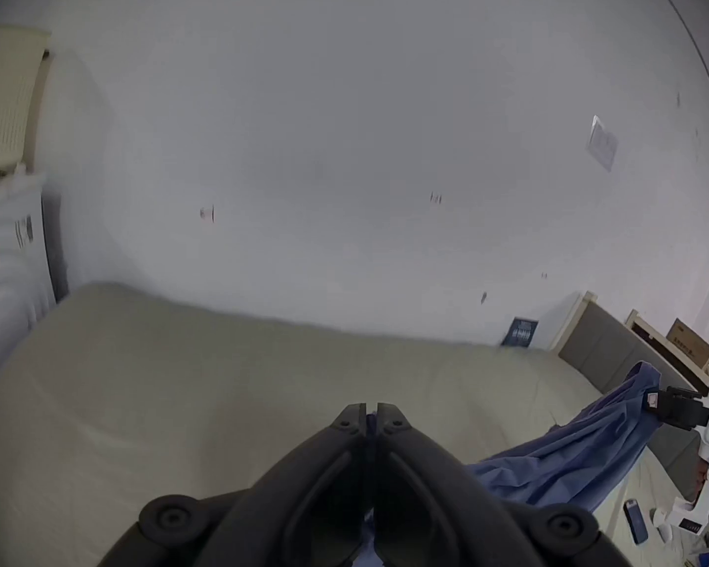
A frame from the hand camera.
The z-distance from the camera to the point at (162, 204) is 68 cm.
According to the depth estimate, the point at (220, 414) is 48 cm from the camera.
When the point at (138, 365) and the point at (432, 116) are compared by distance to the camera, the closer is the point at (138, 365).
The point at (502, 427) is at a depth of 62 cm.
